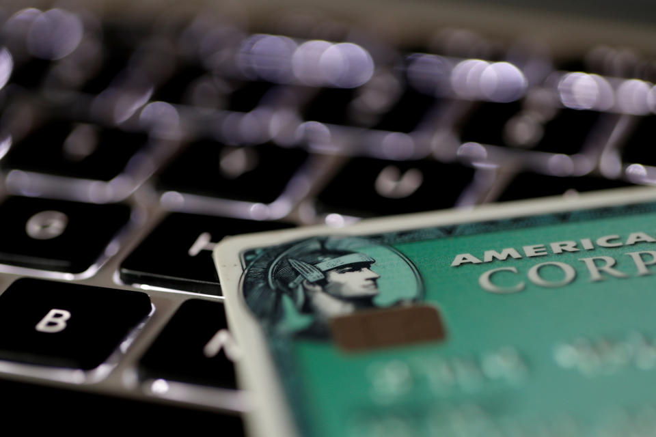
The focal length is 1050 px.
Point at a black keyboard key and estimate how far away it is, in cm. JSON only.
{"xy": [185, 251], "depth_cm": 10.4}
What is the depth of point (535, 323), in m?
0.090
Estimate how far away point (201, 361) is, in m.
0.092
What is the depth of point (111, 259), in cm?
10.7
